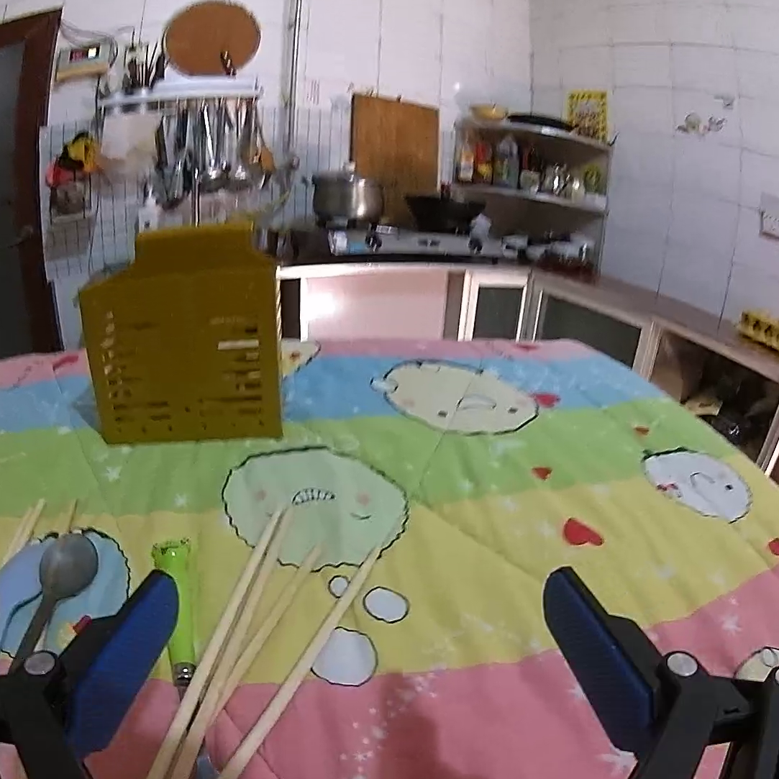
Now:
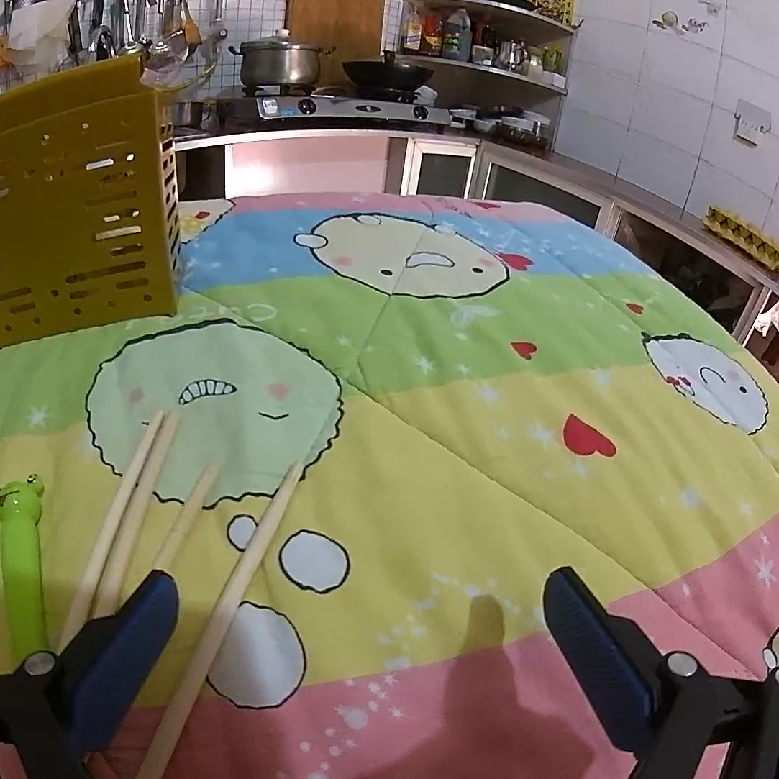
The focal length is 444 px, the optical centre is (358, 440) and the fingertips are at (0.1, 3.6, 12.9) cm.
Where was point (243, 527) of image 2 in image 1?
[339, 583]
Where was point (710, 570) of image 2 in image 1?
[676, 623]
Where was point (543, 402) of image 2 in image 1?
[551, 509]
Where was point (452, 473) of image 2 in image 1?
[480, 556]
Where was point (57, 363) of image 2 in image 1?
[192, 464]
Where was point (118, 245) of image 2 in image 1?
[241, 381]
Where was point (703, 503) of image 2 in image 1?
[676, 576]
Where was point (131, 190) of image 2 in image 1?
[253, 343]
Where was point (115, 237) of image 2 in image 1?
[239, 375]
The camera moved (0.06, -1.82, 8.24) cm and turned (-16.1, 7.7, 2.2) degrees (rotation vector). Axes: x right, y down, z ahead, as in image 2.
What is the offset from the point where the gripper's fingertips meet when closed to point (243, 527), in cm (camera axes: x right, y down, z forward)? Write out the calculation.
Same point in image 1: (339, 583)
Lens distortion: small
Without the rotation = (339, 583) rotated by (16.1, -7.7, -2.2) degrees = (284, 456)
Shift in y = 456 − 527 = -71 px
Pixels from centre = 456 − 440 = 16 px
Depth = (focal length × move down − pixels from centre × move ahead) / shift = (444 × (-1.82) − 16 × 8.24) / (-71) = (-808.08 − 131.84) / (-71) = -939.92 / (-71) = 13.2 cm
Right of the camera ≈ -3.6 cm
Down from the camera ≈ 2.7 cm
From the fingertips = (right, down, depth) − fingertips = (-3.6, 2.7, 13.2) − (0.1, 3.6, 12.9) = (-3.7, -0.9, 0.3) cm
Between the fingers? maybe
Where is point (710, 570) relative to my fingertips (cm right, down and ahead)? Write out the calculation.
Same point in image 1: (676, 623)
Lens distortion: noticeable, but triangulation still works here
Without the rotation = (676, 623) rotated by (16.1, -7.7, -2.2) degrees = (580, 471)
Shift in x = 580 − 710 = -130 px
Pixels from centre = 580 − 358 = 222 px
Depth = (focal length × move right − pixels from centre × move ahead) / shift = (444 × 0.06 − 222 × 8.24) / (-130) = (26.64 − 1829.28) / (-130) = -1802.64 / (-130) = 13.9 cm
Right of the camera ≈ 15.0 cm
Down from the camera ≈ 5.5 cm
From the fingertips = (right, down, depth) − fingertips = (15.0, 5.5, 13.9) − (0.1, 3.6, 12.9) = (14.9, 1.9, 1.0) cm
Between the fingers? no
